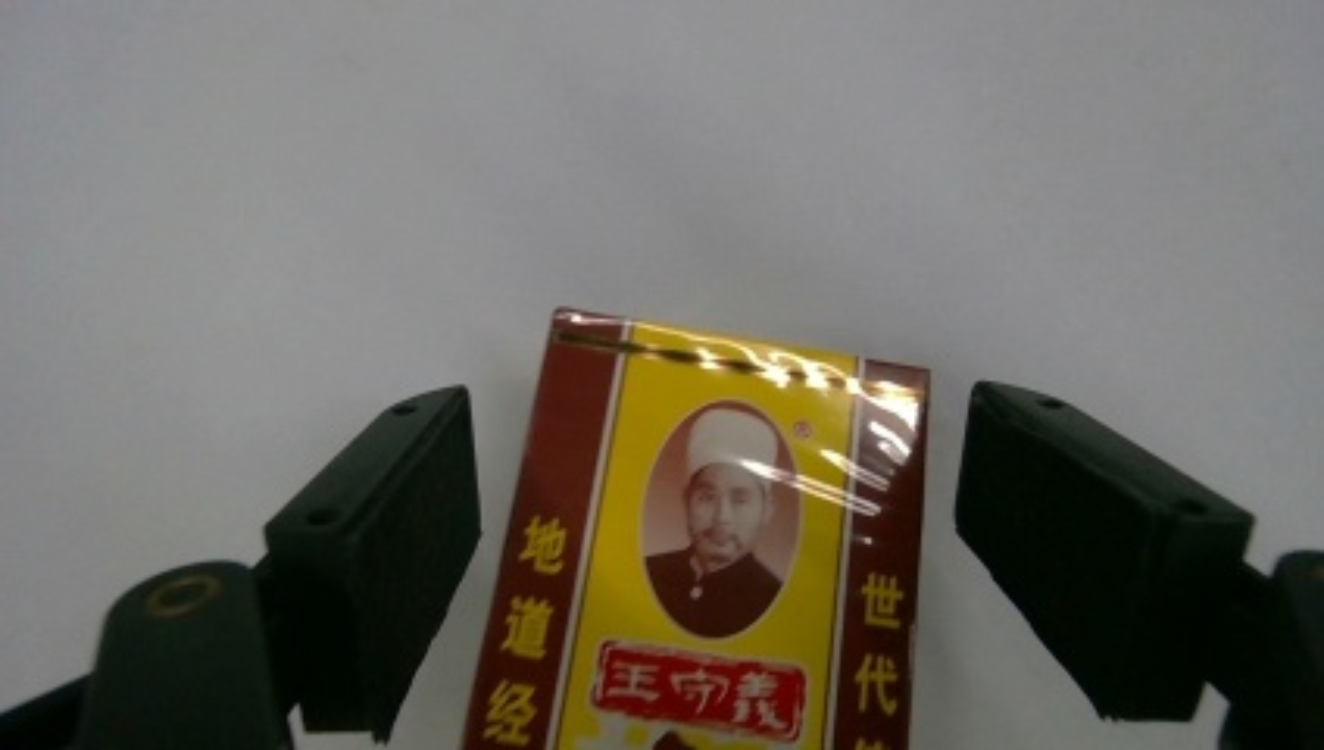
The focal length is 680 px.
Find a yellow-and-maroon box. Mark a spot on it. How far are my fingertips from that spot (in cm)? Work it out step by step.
Where the fingertips would meet: pixel (714, 414), depth ≈ 11.2 cm
Yellow-and-maroon box: pixel (701, 623), depth ≈ 9.3 cm
Ahead = object depth - fingertip depth = 9.3 - 11.2 = -1.9 cm
Right of the fingertips ≈ -0.3 cm
Down from the fingertips ≈ 2.8 cm
Straight-line distance = sqrt(ahead^2 + right^2 + down^2) = sqrt((-1.9)^2 + (-0.3)^2 + 2.8^2) = 3.4 cm
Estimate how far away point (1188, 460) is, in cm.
13.0
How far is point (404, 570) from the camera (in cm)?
7.2
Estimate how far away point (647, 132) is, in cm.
14.3
